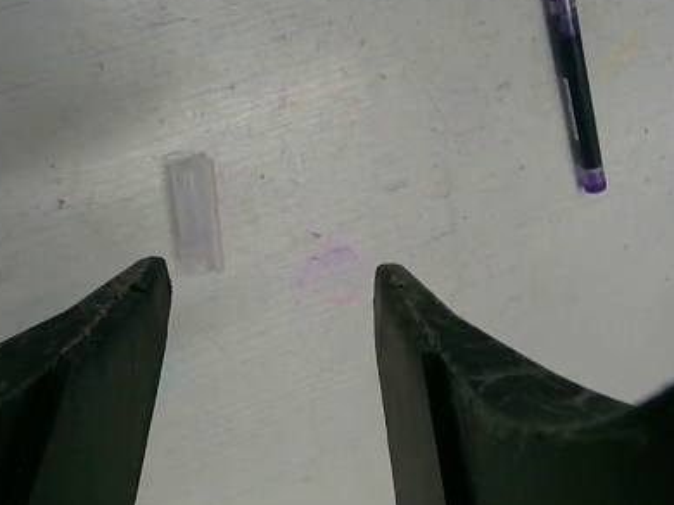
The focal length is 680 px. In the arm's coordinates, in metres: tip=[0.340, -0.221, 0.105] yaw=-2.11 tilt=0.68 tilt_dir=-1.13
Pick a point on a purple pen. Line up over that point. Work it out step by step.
Purple pen: pixel (569, 83)
Where the gripper would land: (166, 169)
Error right in the picture ≈ 0.166 m
Error up in the picture ≈ 0.019 m
Picture right, in the arm's axes = (cos(yaw), sin(yaw)) = (cos(-2.11), sin(-2.11)) = (-0.513, -0.858)
Picture up, in the arm's axes = (-sin(yaw), cos(yaw)) = (0.858, -0.513)
Move = error right * picture right + error up * picture up = 0.166 * (-0.513, -0.858) + 0.019 * (0.858, -0.513) = (-0.069, -0.152) m
Goal = tip + move = (0.340, -0.221) + (-0.069, -0.152) = (0.271, -0.373) m
Distance to move = sqrt((-0.069)^2 + (-0.152)^2) = 0.167 m
Lined up already (within 0.02 m)? 0.167 >= 0.02, so no
